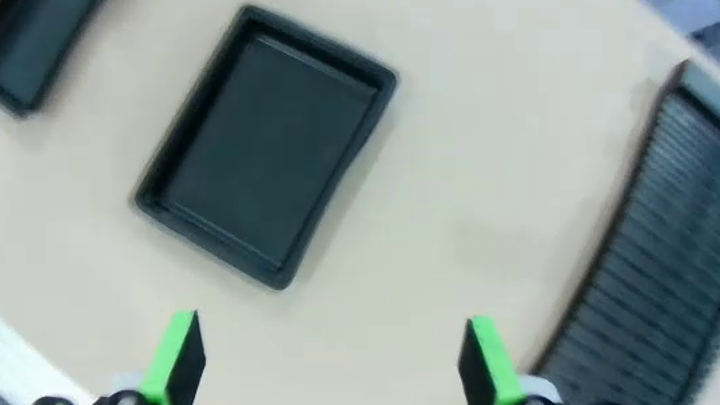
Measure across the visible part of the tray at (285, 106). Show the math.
Actual span ≈ 18.4 cm
Edges: (206, 249), (321, 37)
Span in the image = sqrt((321 - 206)^2 + (249 - 37)^2) = 241 px
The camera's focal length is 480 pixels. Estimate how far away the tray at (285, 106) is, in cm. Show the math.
Depth = focal length * actual span / span in the image = 480 * 18.4 / 241 = 36.6 cm
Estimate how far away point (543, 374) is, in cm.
33.2
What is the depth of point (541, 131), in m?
0.370
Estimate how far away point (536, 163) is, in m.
0.368
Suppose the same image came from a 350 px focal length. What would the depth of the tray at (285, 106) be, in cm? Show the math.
Depth = focal length * actual span / span in the image = 350 * 18.4 / 241 = 26.7 cm
